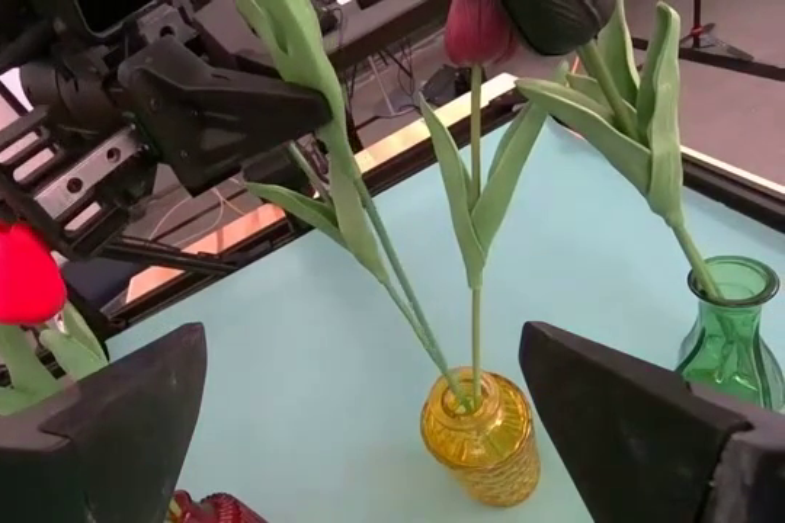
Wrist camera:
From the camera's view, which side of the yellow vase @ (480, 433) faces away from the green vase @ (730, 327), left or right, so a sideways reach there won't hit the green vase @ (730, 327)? Left.
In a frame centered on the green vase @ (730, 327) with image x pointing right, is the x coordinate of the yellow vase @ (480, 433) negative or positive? Negative.
